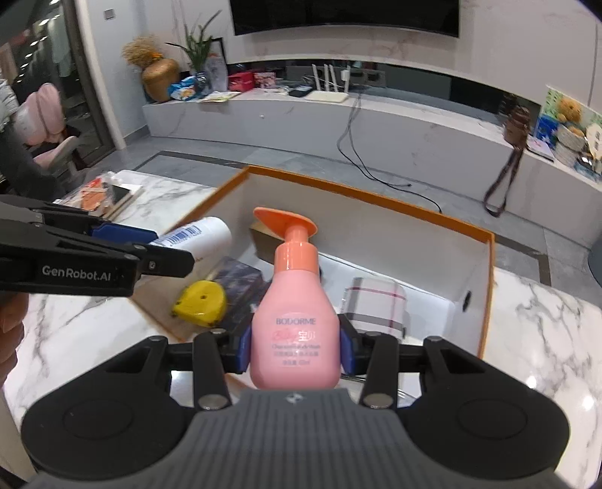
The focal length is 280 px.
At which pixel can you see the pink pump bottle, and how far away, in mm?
(294, 324), 113 mm

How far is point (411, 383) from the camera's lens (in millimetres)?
239

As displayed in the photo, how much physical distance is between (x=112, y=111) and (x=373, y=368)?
2.622 meters

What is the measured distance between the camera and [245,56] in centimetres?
141.7

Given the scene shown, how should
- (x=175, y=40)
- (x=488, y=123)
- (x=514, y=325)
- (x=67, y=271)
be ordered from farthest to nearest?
(x=175, y=40) → (x=488, y=123) → (x=514, y=325) → (x=67, y=271)

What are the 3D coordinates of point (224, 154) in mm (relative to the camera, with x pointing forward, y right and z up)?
(1538, -417, 577)

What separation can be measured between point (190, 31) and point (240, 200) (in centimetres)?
186.9

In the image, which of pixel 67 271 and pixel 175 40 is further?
pixel 175 40

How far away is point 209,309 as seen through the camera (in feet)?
0.896

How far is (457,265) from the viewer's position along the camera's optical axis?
25.9 cm

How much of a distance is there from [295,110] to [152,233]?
1.261 m

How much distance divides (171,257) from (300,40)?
1542 millimetres

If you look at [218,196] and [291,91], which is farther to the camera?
[291,91]

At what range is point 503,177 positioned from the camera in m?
0.907

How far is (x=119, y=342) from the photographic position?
0.300 metres

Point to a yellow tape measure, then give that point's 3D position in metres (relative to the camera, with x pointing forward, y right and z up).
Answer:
(201, 303), at (0.278, -0.098, -0.051)

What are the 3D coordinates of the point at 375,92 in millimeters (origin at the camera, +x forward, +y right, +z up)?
(1193, 392, 799)

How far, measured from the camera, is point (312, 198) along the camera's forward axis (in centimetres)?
31.2

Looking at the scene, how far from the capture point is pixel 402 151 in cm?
112.1
